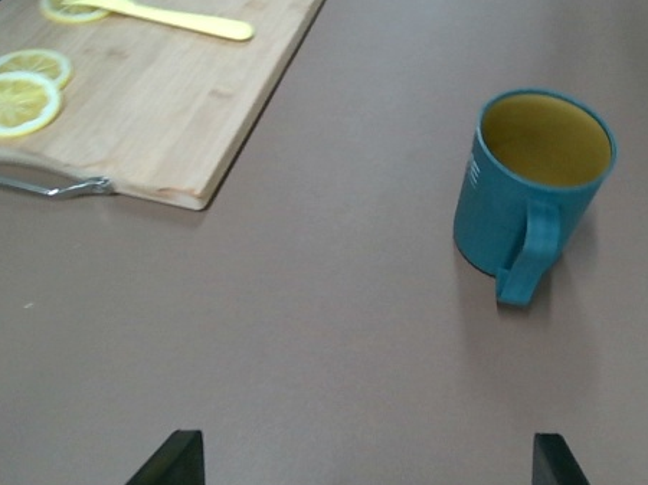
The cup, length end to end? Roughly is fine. 121 millimetres.
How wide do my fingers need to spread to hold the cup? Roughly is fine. 70 millimetres.
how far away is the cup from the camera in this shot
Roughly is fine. 362 millimetres.
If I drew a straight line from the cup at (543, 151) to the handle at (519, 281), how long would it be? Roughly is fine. 93 millimetres.
